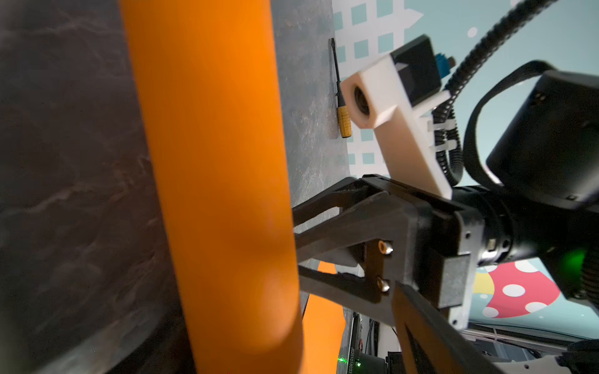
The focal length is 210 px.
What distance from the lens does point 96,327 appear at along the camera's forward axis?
0.214 feet

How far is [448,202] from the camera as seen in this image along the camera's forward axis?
11.6cm

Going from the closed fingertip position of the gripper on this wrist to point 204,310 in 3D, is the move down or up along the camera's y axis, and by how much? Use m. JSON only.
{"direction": "up", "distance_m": 0.017}

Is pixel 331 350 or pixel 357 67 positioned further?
pixel 357 67

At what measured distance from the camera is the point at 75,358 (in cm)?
6.1

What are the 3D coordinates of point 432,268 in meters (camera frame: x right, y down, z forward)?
(0.070, 0.044, 0.112)

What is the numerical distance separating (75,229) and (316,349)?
0.271 meters

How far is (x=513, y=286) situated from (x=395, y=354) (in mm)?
434

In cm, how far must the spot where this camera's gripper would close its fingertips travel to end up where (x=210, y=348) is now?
4.4

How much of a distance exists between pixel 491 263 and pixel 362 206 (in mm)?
106

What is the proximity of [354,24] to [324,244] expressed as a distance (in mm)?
493

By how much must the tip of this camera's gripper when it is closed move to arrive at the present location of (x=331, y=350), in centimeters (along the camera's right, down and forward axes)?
(4.3, 18.5, 21.7)

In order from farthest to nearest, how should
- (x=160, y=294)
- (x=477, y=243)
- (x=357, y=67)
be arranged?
(x=357, y=67)
(x=477, y=243)
(x=160, y=294)

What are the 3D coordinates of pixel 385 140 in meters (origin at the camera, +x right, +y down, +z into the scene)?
(0.059, -0.027, 0.148)

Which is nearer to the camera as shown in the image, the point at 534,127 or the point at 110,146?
the point at 110,146

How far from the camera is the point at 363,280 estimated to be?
0.132 m

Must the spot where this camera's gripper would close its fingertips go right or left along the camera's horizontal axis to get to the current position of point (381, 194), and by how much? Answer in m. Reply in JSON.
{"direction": "right", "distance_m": 0.047}

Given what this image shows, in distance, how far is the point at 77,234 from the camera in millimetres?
62

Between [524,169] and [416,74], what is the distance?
0.089 meters

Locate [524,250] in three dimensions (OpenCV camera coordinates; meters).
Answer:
(0.150, 0.044, 0.141)

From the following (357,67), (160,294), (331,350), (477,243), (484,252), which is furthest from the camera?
(357,67)

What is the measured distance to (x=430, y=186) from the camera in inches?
5.08

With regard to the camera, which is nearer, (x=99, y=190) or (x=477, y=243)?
(x=99, y=190)

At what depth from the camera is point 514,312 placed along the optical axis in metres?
0.618

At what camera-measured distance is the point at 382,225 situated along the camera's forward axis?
0.111 metres

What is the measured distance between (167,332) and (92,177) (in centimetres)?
5.2

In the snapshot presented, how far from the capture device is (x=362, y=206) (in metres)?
0.120
